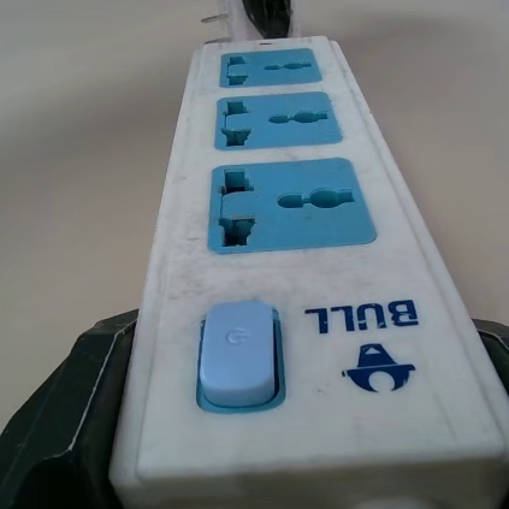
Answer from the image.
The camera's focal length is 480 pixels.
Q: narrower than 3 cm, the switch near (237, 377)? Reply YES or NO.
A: YES
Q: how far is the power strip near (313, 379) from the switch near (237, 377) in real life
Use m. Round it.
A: approximately 0.01 m
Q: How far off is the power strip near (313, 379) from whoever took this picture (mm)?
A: approximately 67 mm
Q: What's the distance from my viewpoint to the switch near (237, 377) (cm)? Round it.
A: approximately 7 cm
